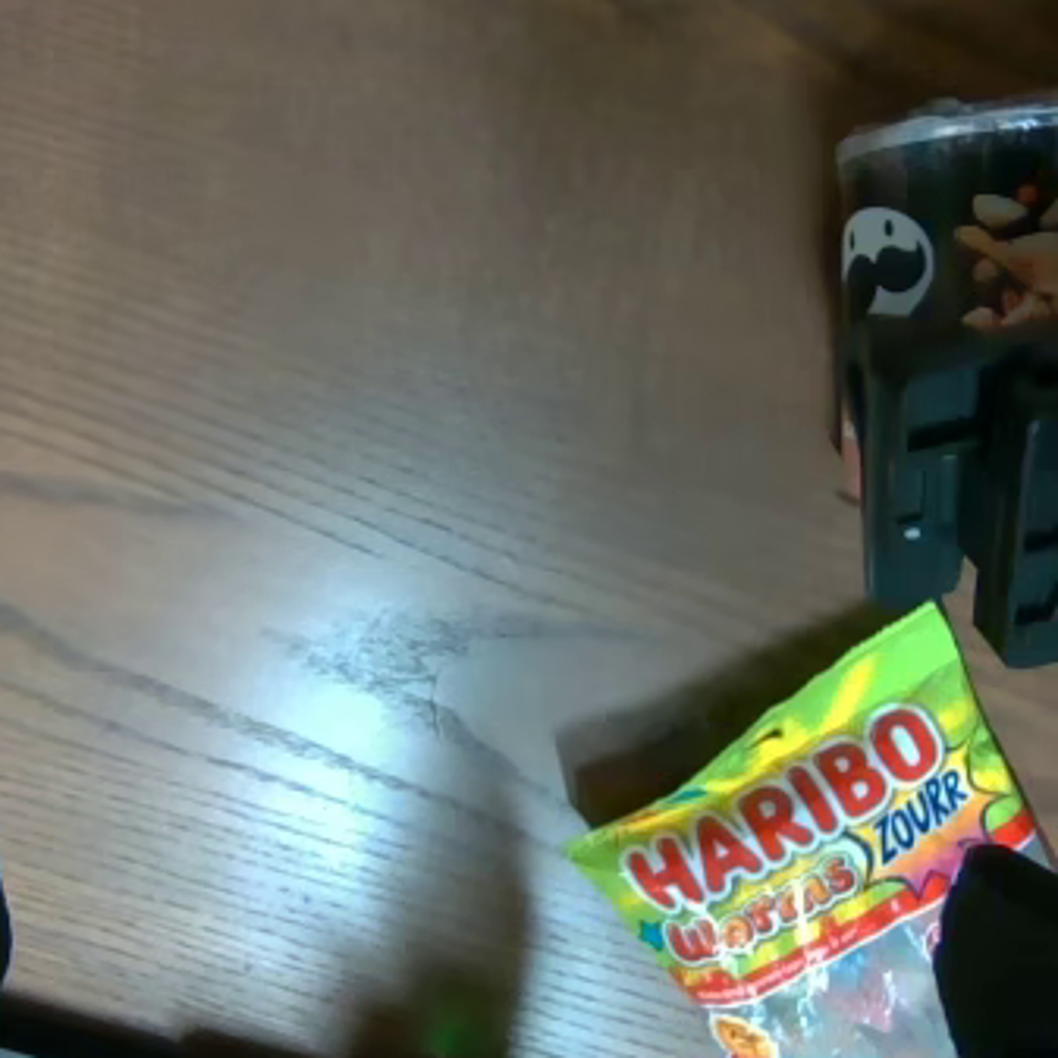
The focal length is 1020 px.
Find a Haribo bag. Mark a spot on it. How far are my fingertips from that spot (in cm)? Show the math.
Where the fingertips would meet: pixel (451, 896), depth ≈ 9.5 cm
Haribo bag: pixel (773, 877), depth ≈ 32.5 cm
Forward = object depth - fingertip depth = 32.5 - 9.5 = 23.0 cm
Right of the fingertips ≈ 10.1 cm
Down from the fingertips ≈ 7.5 cm
Total distance = √(forward² + right² + down²) = √(23.0² + 10.1² + 7.5²) = 26.2 cm
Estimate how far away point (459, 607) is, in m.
0.342
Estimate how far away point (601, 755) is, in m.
0.349
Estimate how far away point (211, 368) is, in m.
0.332
